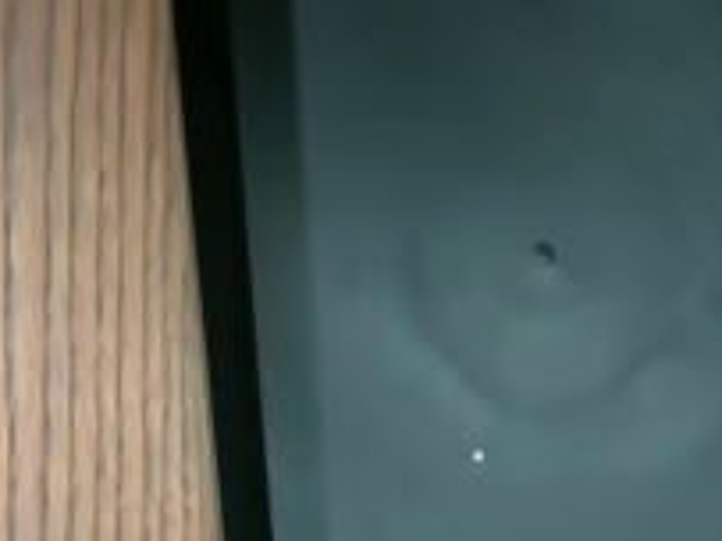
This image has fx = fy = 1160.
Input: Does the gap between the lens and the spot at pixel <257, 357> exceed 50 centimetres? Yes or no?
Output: No
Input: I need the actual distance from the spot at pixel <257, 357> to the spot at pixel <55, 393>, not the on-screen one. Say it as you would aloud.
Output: Six centimetres
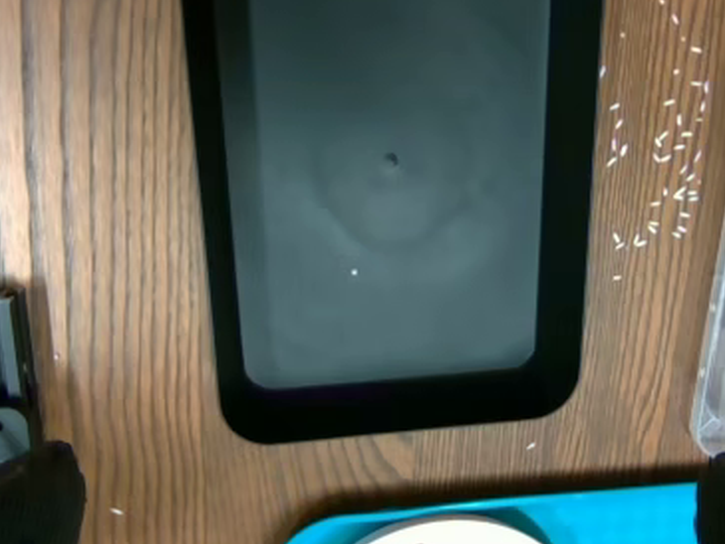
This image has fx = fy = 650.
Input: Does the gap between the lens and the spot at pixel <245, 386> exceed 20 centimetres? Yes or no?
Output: Yes
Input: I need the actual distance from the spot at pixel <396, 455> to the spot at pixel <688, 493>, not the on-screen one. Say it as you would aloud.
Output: Twenty centimetres
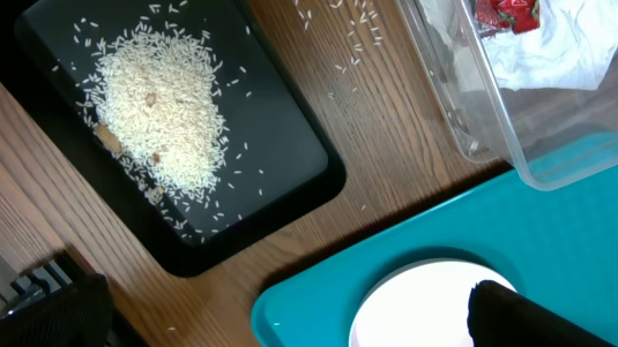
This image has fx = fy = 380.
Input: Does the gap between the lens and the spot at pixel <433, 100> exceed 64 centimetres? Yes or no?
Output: No
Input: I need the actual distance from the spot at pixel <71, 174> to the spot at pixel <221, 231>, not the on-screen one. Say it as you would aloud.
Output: Fifteen centimetres
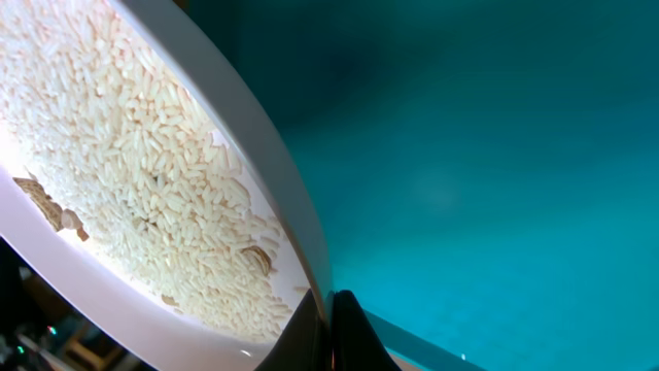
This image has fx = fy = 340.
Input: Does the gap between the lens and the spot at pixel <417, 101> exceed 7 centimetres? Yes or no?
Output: Yes
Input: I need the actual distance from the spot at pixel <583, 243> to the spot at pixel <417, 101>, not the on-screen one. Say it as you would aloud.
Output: Eleven centimetres
